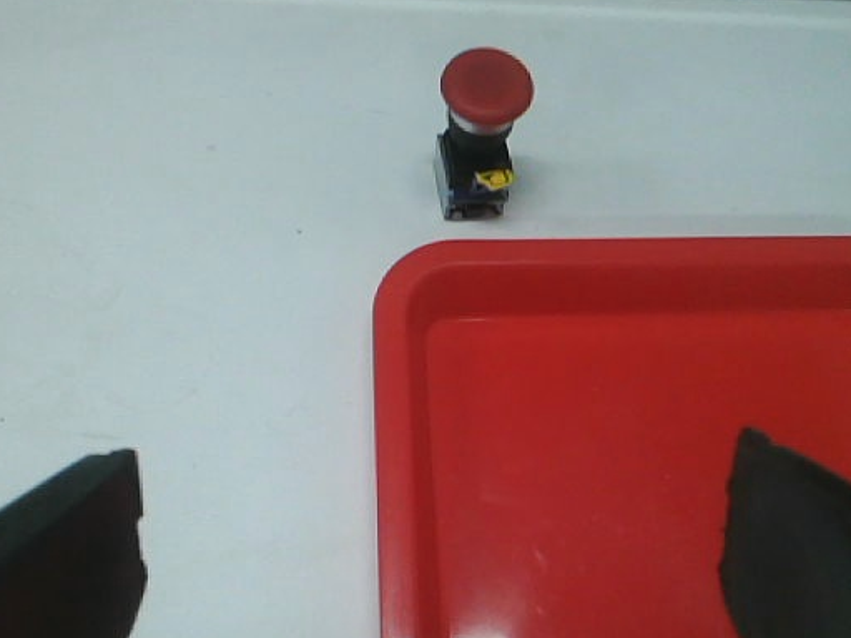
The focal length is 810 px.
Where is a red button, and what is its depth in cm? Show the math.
Position in the image: (486, 85)
Edge pixels: (441, 87), (532, 87)
Size in pixels = 532 - 441 = 91 px
Actual size: about 3.8 cm
Depth = focal length * actual size / size in pixels = 810 * 3.8 / 91 = 33.8 cm
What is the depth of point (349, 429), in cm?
34.4
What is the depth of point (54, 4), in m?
0.43
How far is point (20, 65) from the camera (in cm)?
41.5
